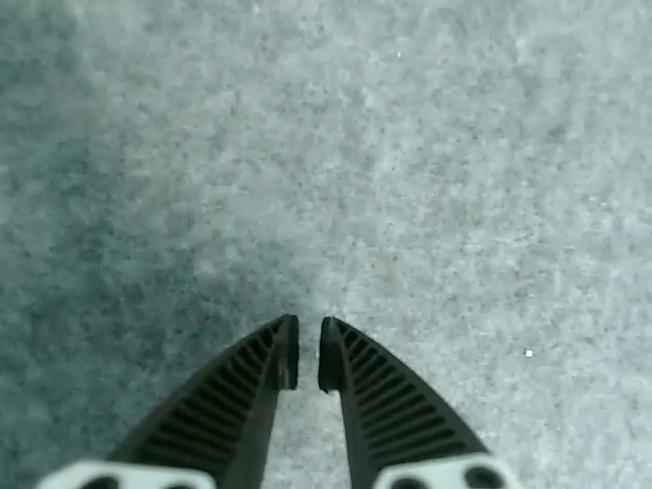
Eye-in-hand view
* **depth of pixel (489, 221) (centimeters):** 14.1
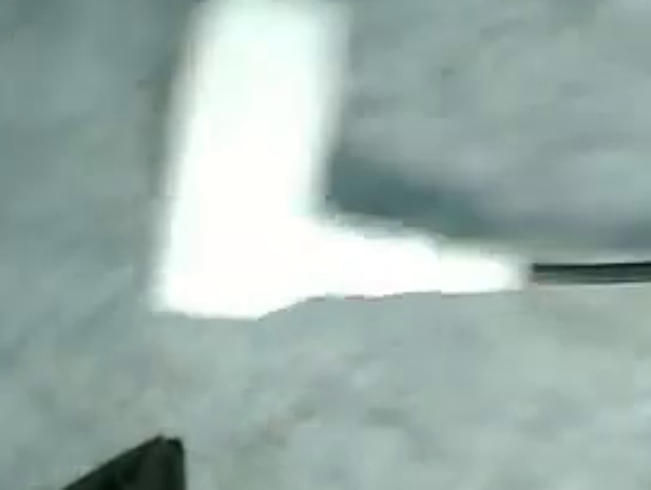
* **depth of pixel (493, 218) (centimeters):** 19.6
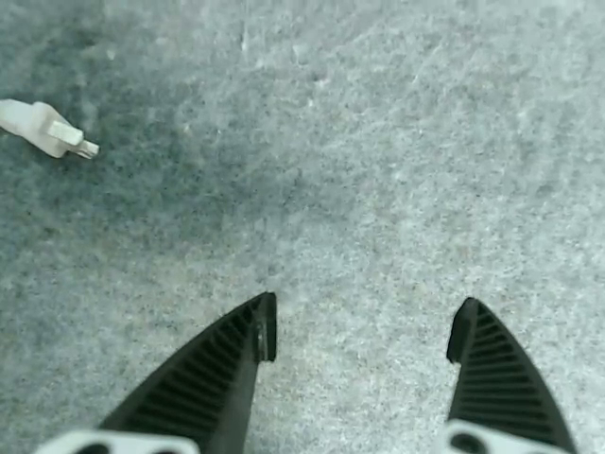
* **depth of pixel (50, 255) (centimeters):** 17.6
